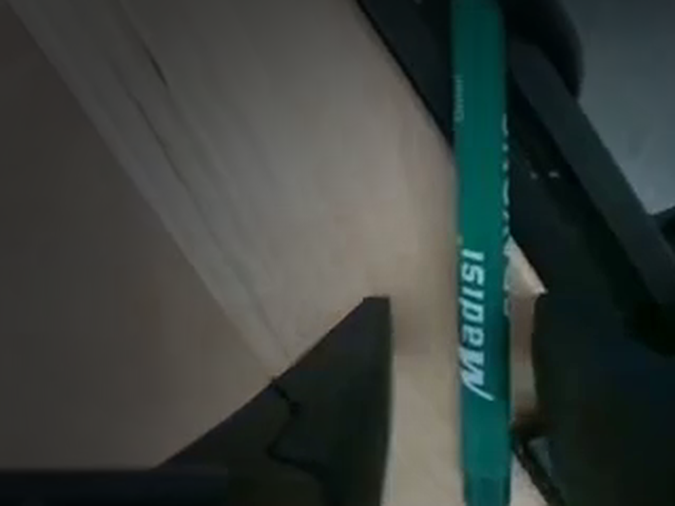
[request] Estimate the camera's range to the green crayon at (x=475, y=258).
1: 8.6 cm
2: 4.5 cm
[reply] 1: 8.6 cm
